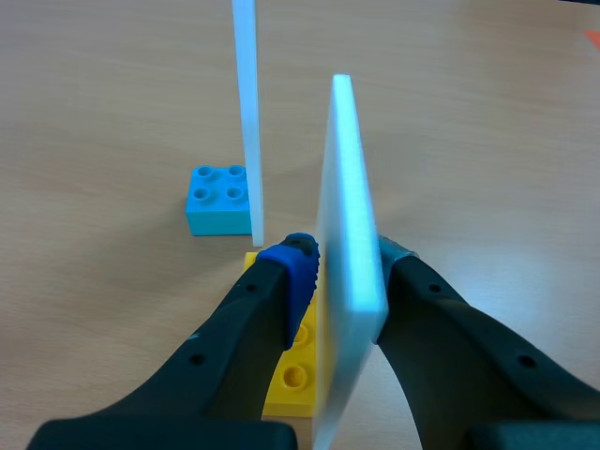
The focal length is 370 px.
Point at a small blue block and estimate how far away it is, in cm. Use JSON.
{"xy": [217, 206], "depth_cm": 16.9}
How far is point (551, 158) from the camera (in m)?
0.252
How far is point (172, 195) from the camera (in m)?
0.205
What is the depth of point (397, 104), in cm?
27.8
